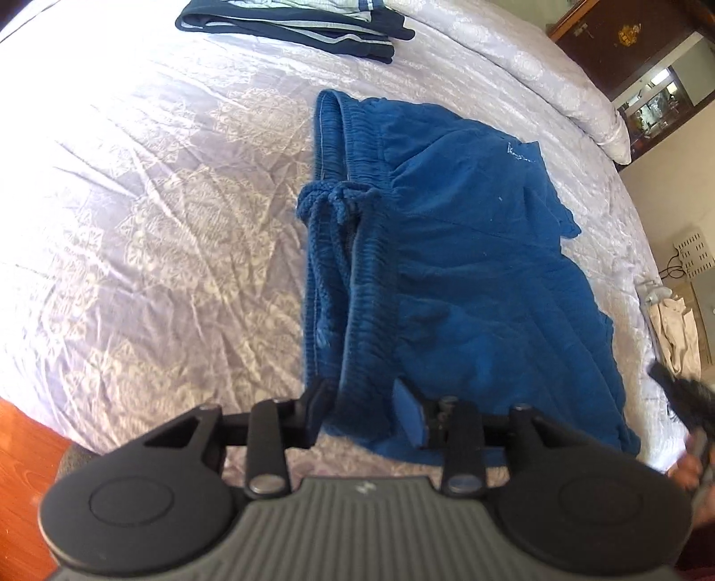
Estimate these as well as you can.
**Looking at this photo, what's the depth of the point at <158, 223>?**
Its depth is about 17.3cm.

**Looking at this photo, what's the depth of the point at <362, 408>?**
Its depth is about 14.5cm.

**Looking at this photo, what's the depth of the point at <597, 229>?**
Its depth is about 51.9cm.

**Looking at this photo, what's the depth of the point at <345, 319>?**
Its depth is about 17.2cm.

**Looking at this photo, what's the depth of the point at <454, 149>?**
Its depth is about 29.8cm.

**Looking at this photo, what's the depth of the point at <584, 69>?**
Its depth is about 154.9cm.

